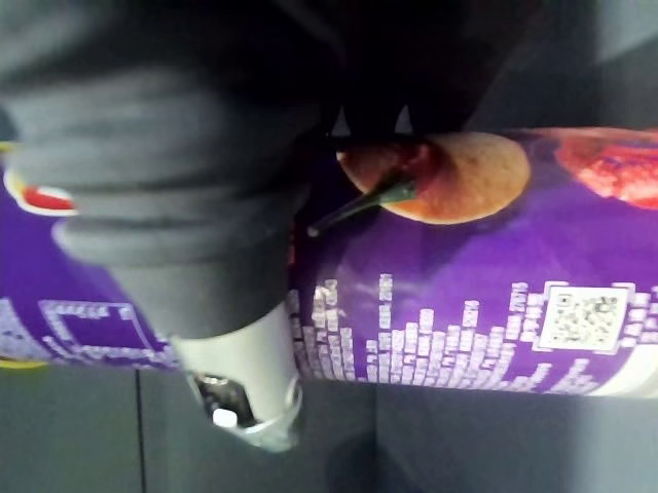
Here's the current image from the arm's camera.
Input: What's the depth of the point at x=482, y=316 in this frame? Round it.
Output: 0.07m
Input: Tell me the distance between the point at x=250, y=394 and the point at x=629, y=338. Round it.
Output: 0.09m
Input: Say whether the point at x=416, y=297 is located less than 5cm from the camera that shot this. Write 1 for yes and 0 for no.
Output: 0
